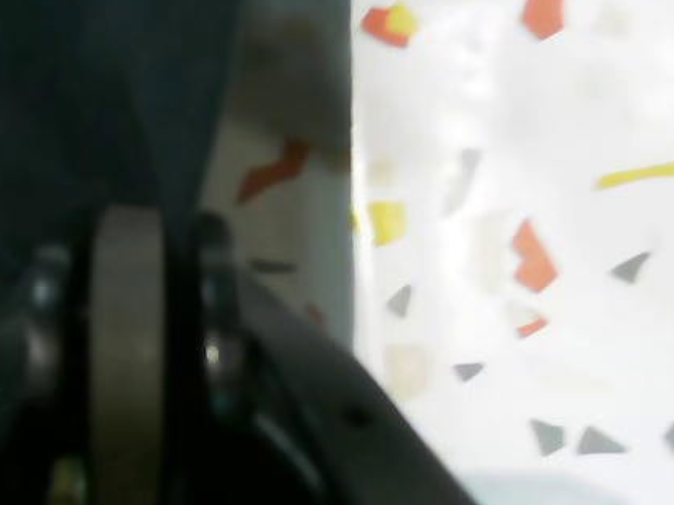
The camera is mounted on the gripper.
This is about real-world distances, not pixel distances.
The straight-line distance between the spot at (507,343) and the spot at (609,177) is 41 mm.
The straight-line distance between the spot at (344,442) and the spot at (628,133) is 144 mm.
The straight-line distance between the spot at (411,51) and the spot at (634,42) is 46 mm.
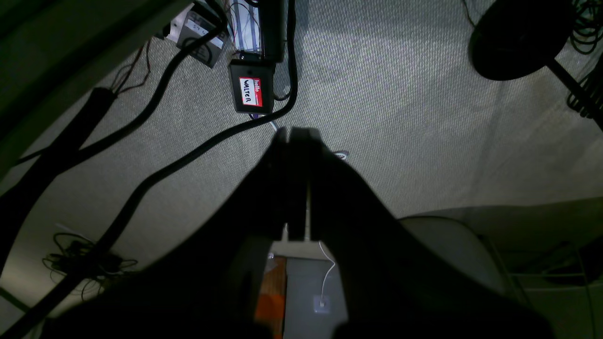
The straight-line distance between the spot at (425,191) and the spot at (446,44) is 585 mm.
The straight-line distance between the spot at (556,89) and the spot at (509,218) is 691 mm.
The straight-line distance between the spot at (491,168) and the spot at (102,190) is 1555 mm.
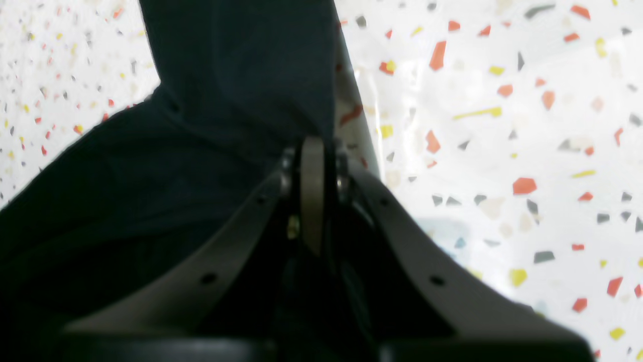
The straight-line distance between the spot at (199,295) and the spot at (62,18) is 393 mm.
The straight-line distance between the spot at (25,81) and the spot at (364,125) is 387 mm.
The straight-line distance between the spot at (78,134) and the spot at (327,37) is 282 mm.
